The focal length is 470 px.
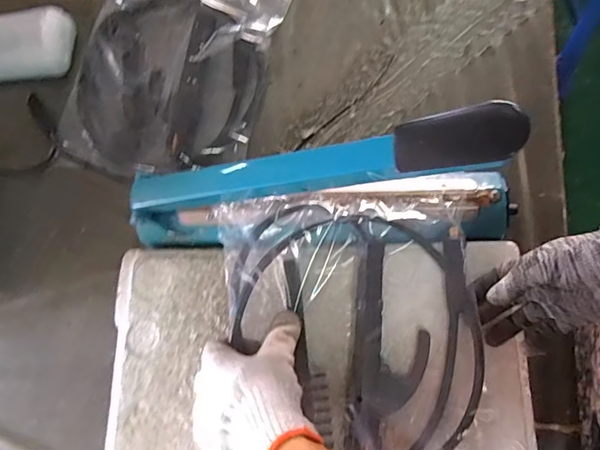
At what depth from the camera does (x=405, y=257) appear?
18.08 inches

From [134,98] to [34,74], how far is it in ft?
0.421

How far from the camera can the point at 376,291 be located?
0.436 metres

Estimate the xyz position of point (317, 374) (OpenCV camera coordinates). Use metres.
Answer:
(0.018, 0.139, 0.442)

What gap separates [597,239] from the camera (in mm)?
342

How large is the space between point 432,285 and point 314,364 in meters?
0.137

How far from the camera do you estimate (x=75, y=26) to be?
25.79 inches

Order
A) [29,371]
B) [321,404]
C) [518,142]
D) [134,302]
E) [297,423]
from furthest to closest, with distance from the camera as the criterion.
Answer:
[29,371] → [134,302] → [321,404] → [297,423] → [518,142]

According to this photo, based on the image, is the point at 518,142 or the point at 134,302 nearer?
the point at 518,142

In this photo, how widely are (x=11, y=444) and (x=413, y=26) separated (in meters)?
0.670

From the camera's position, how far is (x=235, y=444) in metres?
0.357

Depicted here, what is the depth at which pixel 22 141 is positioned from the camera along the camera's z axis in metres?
0.616

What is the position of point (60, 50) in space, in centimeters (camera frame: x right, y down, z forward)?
(-29.5, -21.9, 62.0)

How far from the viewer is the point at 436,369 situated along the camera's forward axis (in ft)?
1.432

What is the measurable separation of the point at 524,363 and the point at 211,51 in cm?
50.6

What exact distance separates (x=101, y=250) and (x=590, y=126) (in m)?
1.265

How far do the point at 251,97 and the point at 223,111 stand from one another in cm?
4.0

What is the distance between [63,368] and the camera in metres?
0.553

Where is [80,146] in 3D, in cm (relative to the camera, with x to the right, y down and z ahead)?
(-26.5, -9.7, 60.8)

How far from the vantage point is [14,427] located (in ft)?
1.785

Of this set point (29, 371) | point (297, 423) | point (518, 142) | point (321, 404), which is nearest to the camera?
point (518, 142)

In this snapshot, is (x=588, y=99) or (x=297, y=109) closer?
(x=297, y=109)

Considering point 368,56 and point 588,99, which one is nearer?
point 368,56
